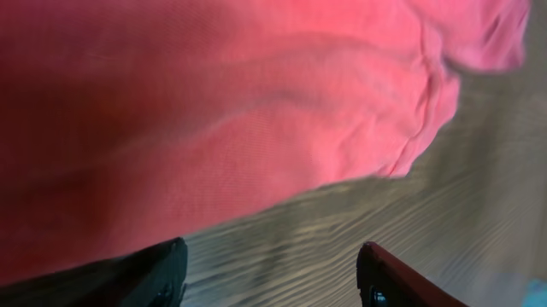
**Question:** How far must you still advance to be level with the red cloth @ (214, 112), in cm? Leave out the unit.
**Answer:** 2.4

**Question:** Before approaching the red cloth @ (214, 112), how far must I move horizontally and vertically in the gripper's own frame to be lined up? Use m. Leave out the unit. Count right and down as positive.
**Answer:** [-0.020, -0.042]

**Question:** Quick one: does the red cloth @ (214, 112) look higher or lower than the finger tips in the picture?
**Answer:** higher

